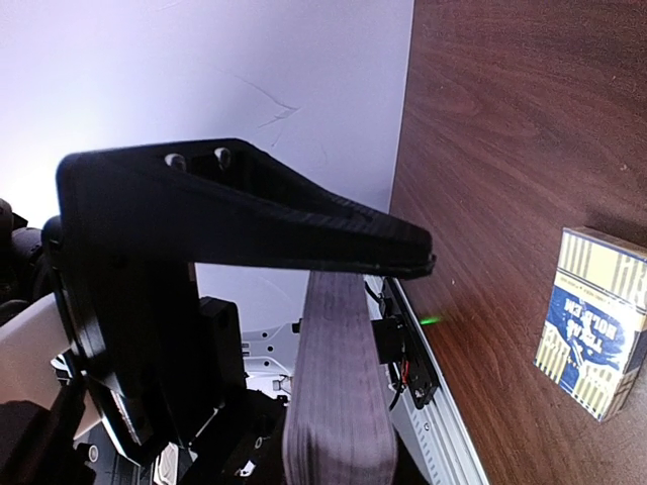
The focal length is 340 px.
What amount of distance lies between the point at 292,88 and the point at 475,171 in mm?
288

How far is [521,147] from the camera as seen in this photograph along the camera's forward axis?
0.217 m

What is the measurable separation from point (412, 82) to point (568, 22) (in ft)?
0.831

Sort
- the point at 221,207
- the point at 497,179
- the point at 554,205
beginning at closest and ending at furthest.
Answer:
the point at 221,207, the point at 554,205, the point at 497,179

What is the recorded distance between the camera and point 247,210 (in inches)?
2.95

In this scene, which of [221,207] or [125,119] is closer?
[221,207]

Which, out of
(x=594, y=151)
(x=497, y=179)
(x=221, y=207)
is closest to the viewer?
(x=221, y=207)

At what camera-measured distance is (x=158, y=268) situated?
0.094 m

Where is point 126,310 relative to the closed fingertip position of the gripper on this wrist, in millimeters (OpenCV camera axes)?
(-60, -34, -6)

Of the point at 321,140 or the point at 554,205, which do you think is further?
the point at 321,140

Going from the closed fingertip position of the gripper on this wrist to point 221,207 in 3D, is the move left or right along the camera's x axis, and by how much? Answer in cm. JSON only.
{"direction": "left", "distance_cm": 2.5}

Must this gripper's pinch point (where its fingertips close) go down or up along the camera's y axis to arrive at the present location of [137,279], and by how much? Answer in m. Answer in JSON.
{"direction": "up", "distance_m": 0.043}

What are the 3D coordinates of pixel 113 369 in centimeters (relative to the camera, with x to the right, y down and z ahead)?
(-6.3, 3.8, 8.2)

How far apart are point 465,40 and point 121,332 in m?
0.333

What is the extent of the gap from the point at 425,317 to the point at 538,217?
228 mm

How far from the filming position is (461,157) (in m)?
0.302

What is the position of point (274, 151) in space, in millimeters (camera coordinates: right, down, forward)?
(-81, -133, 500)

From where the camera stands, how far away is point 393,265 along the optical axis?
0.282 ft

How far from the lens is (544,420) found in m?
0.189

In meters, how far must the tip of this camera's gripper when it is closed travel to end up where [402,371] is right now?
0.378

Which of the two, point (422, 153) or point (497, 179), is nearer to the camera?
point (497, 179)

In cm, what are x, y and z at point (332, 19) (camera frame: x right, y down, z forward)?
(0.5, -29.3, 39.2)

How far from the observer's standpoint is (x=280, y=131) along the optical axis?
1.589 ft

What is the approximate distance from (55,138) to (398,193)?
1.817 feet

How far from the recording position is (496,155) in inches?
9.71

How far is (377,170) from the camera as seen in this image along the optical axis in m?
0.535

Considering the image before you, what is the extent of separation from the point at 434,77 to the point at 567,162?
209 mm
